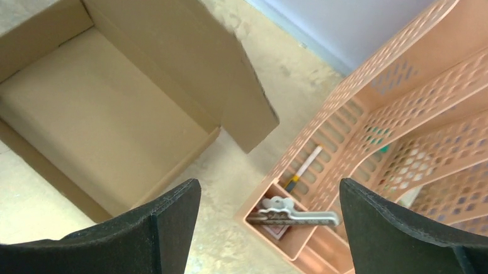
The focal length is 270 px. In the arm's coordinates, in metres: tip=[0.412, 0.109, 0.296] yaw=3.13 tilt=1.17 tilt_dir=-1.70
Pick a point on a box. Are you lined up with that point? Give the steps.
Box: pixel (128, 78)
Spot straight below the gripper: (218, 210)
Error right in the image ≈ -0.146 m
Error up in the image ≈ 0.193 m
Image right, in the arm's axes = (cos(yaw), sin(yaw)) = (cos(3.13), sin(3.13)) = (-1.000, 0.012)
Image up, in the arm's axes = (-sin(yaw), cos(yaw)) = (-0.012, -1.000)
Move = error right × image right + error up × image up = -0.146 × (-1.000, 0.012) + 0.193 × (-0.012, -1.000) = (0.144, -0.195) m
Goal = tip + move = (0.412, 0.109) + (0.144, -0.195) = (0.556, -0.086) m
Length of the move = √(0.144² + (-0.195)²) = 0.242 m
Lined up (within 0.02 m)? 0.242 ≥ 0.02, so no
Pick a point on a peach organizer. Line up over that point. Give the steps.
Peach organizer: pixel (436, 153)
Spot straight below the gripper: (218, 210)
Error right in the image ≈ 0.307 m
Error up in the image ≈ 0.084 m
Image right, in the arm's axes = (cos(yaw), sin(yaw)) = (cos(3.13), sin(3.13)) = (-1.000, 0.012)
Image up, in the arm's axes = (-sin(yaw), cos(yaw)) = (-0.012, -1.000)
Move = error right × image right + error up × image up = 0.307 × (-1.000, 0.012) + 0.084 × (-0.012, -1.000) = (-0.308, -0.080) m
Goal = tip + move = (0.412, 0.109) + (-0.308, -0.080) = (0.104, 0.029) m
Length of the move = √((-0.308)² + (-0.080)²) = 0.318 m
Lined up before moving (within 0.02 m)? 0.318 ≥ 0.02, so no
